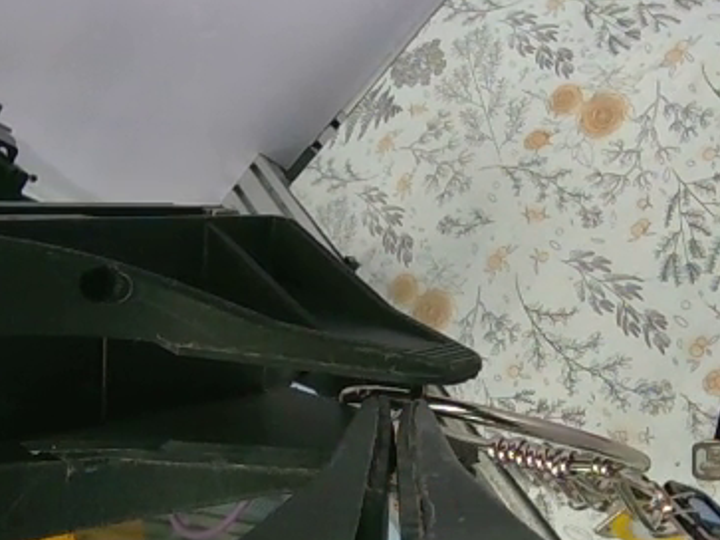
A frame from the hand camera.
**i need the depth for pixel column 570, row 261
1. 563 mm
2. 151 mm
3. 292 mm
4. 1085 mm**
1

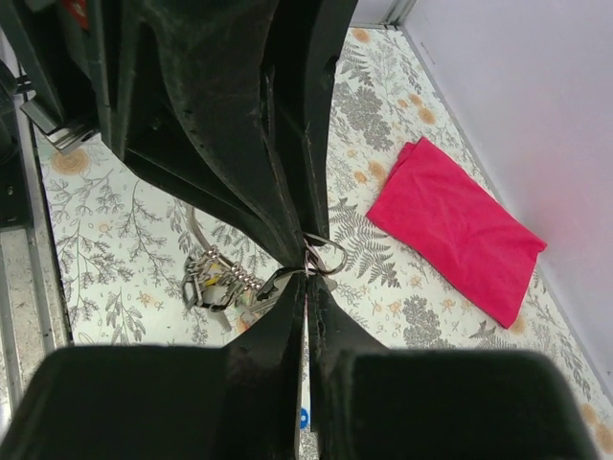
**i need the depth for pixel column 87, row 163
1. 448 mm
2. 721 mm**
1

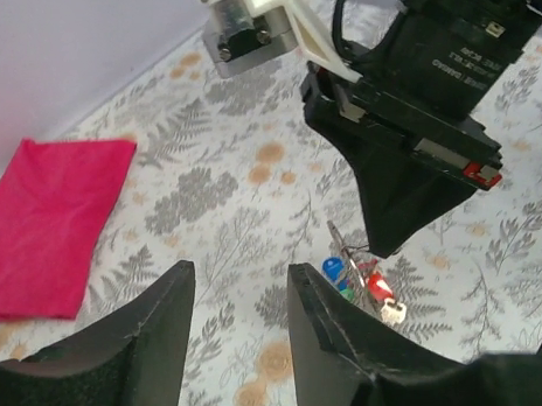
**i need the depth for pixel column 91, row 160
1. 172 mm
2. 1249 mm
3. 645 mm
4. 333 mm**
3

